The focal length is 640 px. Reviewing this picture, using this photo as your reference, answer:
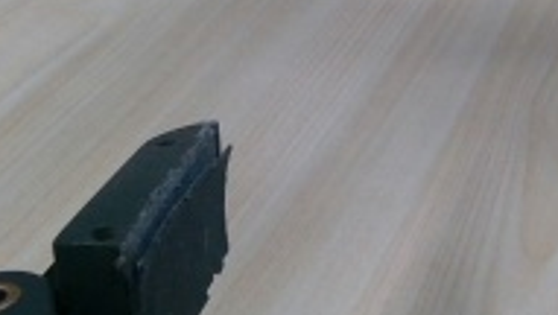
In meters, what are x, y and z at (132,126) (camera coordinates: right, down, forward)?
(-0.043, -0.009, 0.198)

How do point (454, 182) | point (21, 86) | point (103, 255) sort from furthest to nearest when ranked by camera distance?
point (21, 86) > point (454, 182) > point (103, 255)

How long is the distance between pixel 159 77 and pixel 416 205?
9.2cm

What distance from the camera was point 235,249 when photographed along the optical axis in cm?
17.2

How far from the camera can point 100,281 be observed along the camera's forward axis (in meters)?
0.072

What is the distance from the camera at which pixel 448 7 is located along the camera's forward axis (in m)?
0.231

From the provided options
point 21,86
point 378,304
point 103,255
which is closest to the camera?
point 103,255

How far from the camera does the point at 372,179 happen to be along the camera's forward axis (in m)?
0.185

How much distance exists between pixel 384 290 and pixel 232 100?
3.08 inches

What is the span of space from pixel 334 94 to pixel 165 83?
5.4 centimetres

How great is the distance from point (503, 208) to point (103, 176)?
0.375 feet

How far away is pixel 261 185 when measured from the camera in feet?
0.606

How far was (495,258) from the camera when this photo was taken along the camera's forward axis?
0.168 m

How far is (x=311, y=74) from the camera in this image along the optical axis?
21.1cm

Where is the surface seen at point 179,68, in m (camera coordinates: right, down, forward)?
(-0.032, -0.029, 0.213)

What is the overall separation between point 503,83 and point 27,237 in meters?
0.151

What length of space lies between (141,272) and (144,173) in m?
0.018

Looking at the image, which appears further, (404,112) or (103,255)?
(404,112)

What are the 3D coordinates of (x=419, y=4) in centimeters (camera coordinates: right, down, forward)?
(5.3, -5.8, 23.2)

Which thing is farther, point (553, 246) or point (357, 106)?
point (357, 106)

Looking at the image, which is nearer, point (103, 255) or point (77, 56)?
point (103, 255)

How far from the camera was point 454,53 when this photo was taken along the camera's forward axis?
216 mm

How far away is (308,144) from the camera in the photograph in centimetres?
19.3
